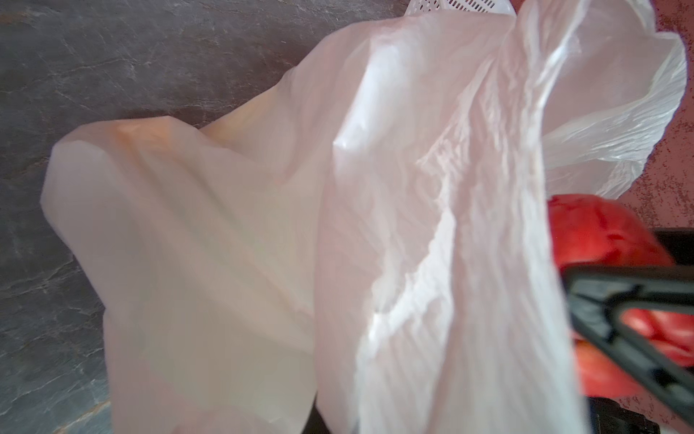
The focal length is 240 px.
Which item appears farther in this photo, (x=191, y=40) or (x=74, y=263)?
(x=191, y=40)

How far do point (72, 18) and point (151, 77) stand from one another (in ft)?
0.205

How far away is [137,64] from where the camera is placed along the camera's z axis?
0.216 metres

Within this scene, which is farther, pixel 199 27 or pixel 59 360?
pixel 199 27

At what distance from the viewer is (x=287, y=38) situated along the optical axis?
1.014 feet

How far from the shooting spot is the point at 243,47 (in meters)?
0.275

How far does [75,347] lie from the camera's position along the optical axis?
164 millimetres

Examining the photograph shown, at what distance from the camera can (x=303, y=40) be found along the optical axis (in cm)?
32.1

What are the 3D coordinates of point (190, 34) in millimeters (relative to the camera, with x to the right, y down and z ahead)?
(-156, -171, 246)

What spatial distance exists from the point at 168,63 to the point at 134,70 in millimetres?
28

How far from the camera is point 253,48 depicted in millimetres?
281

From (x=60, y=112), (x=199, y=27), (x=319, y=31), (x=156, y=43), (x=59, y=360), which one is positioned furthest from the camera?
(x=319, y=31)

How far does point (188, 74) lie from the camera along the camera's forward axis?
0.237 m

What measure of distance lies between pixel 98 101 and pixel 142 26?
3.28 inches

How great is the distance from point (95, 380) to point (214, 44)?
11.45 inches

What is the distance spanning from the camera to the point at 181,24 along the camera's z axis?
0.244 m

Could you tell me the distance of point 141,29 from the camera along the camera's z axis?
0.733 ft

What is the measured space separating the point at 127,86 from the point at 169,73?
37mm

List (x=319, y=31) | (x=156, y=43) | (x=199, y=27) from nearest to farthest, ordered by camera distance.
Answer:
(x=156, y=43) < (x=199, y=27) < (x=319, y=31)

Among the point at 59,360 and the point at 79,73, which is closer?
the point at 59,360

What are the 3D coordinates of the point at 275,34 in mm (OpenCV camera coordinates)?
(-85, -208, 300)

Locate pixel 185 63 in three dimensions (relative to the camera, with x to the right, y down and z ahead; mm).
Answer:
(-155, -139, 238)
